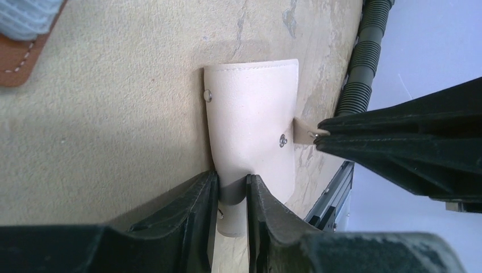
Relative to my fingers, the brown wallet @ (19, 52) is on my left.
